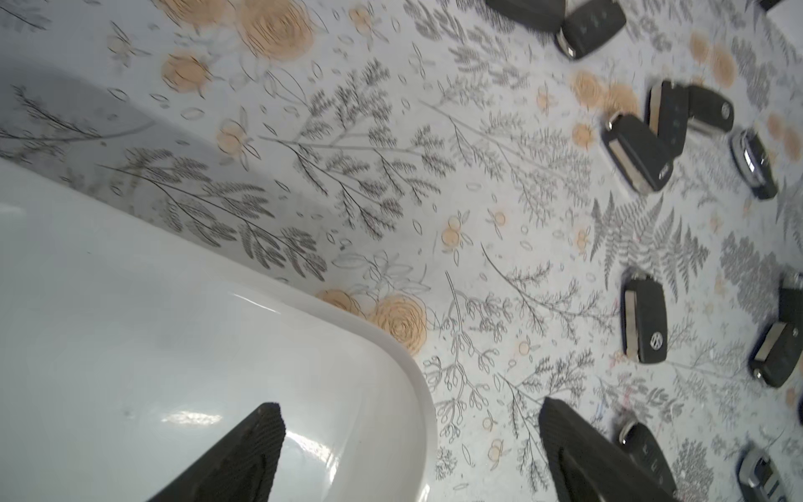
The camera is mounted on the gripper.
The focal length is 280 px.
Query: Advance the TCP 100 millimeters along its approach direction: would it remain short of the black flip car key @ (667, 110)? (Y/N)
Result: Y
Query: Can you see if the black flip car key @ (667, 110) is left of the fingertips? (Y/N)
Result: N
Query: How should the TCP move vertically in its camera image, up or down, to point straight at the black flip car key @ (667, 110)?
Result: Up
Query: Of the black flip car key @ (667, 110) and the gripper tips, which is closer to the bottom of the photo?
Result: The gripper tips
